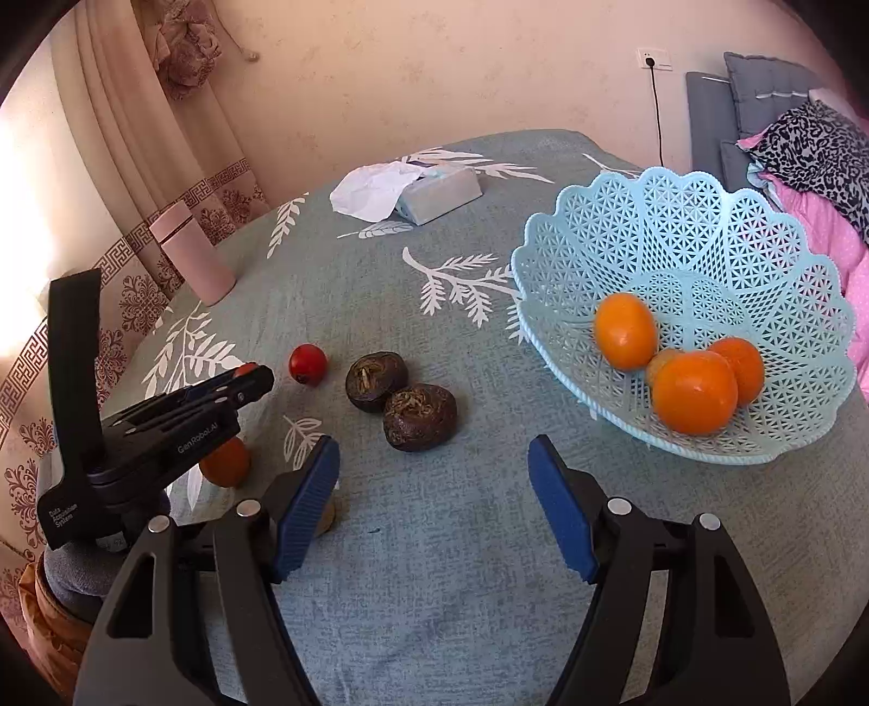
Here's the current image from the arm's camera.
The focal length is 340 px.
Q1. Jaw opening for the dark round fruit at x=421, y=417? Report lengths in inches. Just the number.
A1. 1.5

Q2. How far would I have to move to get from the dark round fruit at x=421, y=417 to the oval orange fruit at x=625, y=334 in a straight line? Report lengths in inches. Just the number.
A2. 4.4

